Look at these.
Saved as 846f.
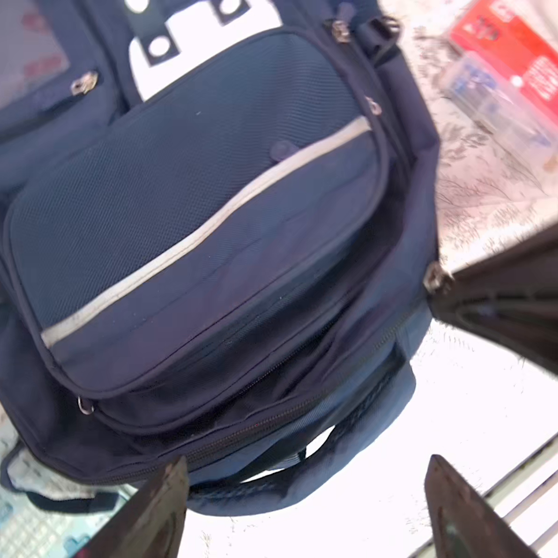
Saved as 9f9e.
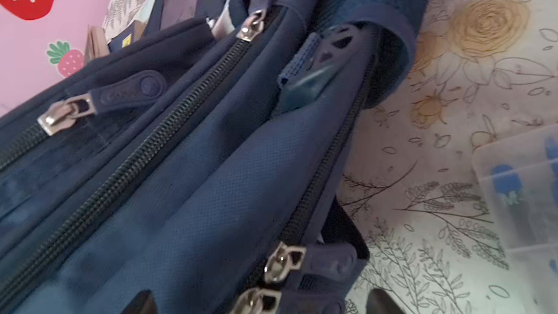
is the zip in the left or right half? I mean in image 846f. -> left
